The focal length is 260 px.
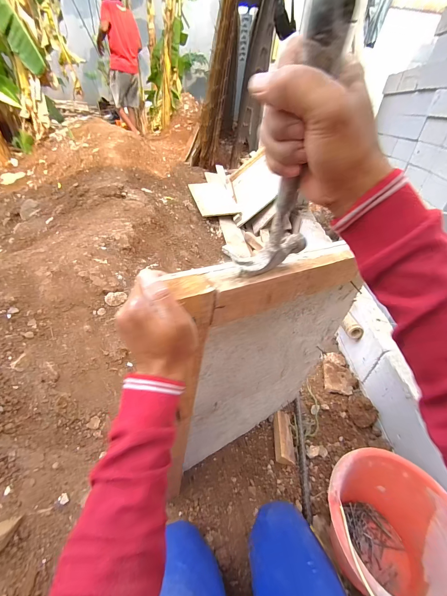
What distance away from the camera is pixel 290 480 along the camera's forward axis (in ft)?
2.564

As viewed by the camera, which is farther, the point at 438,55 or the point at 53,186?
the point at 53,186

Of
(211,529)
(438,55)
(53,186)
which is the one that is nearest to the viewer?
(211,529)

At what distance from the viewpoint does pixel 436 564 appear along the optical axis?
57.7 centimetres

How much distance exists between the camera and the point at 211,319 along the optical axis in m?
0.322

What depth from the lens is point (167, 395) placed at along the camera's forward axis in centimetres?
27.0

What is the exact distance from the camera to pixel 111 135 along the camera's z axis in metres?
2.342

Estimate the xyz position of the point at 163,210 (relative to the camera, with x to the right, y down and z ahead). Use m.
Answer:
(-0.398, -0.579, 1.720)

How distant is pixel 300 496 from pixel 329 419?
29.3 centimetres

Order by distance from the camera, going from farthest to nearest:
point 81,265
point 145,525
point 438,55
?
1. point 438,55
2. point 81,265
3. point 145,525

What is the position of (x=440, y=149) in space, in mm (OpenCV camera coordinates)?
(998, -682, 1199)

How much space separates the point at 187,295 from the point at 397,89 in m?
2.035

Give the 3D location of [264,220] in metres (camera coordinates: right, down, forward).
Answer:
(0.321, -0.605, 2.042)

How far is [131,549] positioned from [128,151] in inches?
100.56

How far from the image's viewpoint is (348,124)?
0.175 metres

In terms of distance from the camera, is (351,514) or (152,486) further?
(351,514)

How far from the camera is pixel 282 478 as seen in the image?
784 millimetres

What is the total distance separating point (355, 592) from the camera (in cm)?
61.4

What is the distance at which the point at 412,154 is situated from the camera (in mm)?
1411

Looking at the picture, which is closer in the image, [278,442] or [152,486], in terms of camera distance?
[152,486]

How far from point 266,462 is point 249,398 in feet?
0.907

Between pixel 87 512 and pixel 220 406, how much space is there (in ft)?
1.262

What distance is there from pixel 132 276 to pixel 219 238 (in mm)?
983
